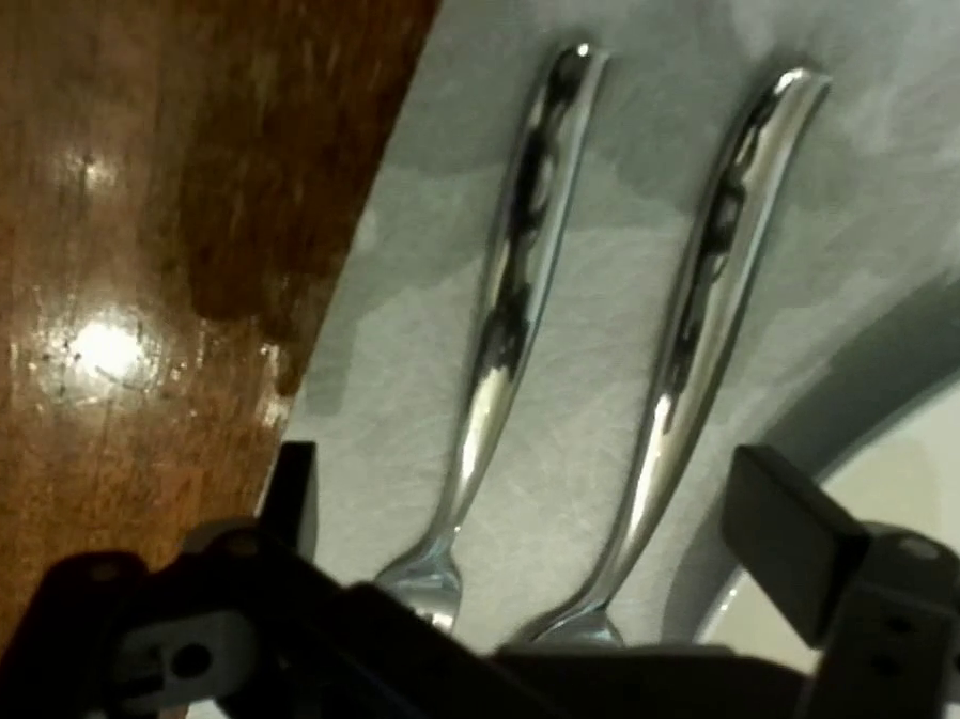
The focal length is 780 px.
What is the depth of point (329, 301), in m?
0.17
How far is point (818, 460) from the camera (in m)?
0.20
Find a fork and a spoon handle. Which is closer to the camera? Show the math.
Fork: at (421, 578), depth ≈ 20.5 cm
Spoon handle: at (715, 274), depth ≈ 17.3 cm
Depths: 17.3 < 20.5
Answer: spoon handle
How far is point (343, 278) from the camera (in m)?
0.17
